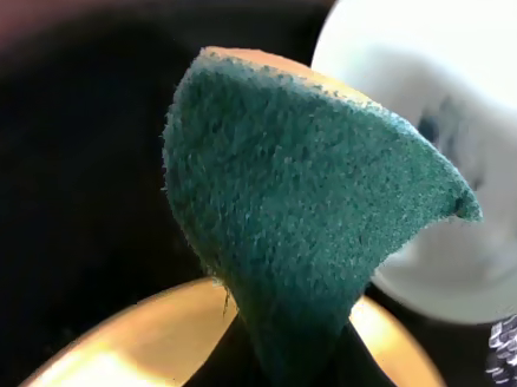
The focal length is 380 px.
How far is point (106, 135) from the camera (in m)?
0.145
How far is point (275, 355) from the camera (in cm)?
7.1
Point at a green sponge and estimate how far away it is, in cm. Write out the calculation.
Position in the image: (300, 201)
Endpoints: (179, 85), (368, 281)
Size in the image = √((368 - 179)² + (281 - 85)²) = 272 px
True size ≈ 5.0 cm
Depth = focal length × true size / size in the image = 380 × 5.0 / 272 = 7.0 cm
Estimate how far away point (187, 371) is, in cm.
13.6
